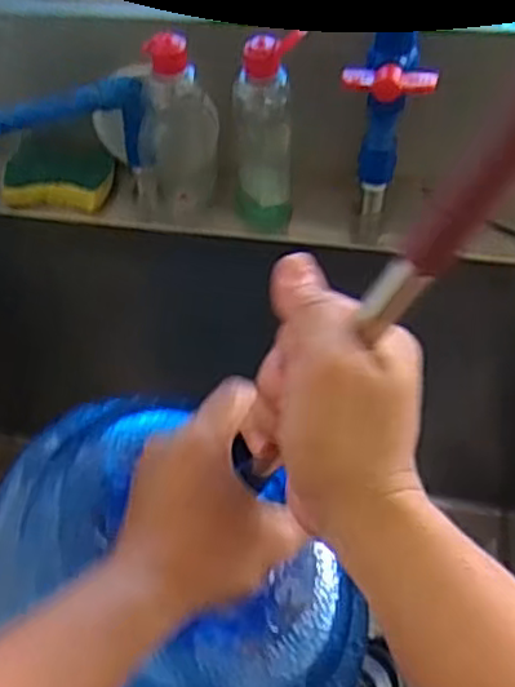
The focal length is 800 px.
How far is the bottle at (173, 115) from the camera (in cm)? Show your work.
Endpoints: (184, 36), (175, 220)
Physical size: about 15.5 cm
Apparent size = sqrt((184 - 175)^2 + (220 - 36)^2) = 184 px
Depth = focal length * physical size / apparent size = 800 * 15.5 / 184 = 67.4 cm
